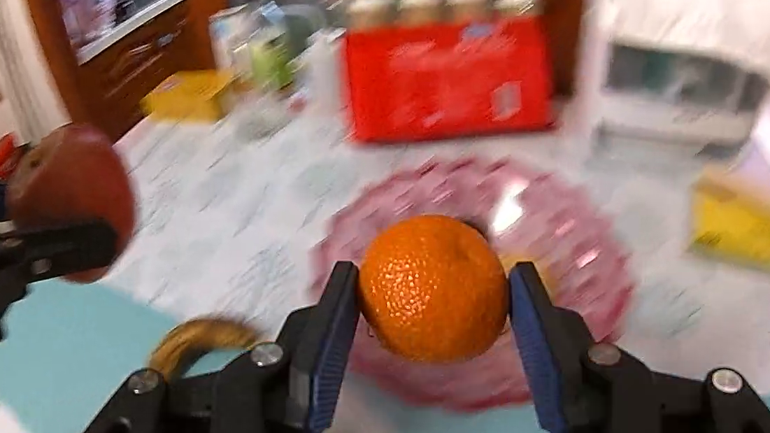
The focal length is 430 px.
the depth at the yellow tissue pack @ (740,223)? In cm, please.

37.5

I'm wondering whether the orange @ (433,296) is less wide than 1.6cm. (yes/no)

no

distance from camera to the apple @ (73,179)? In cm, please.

11.6

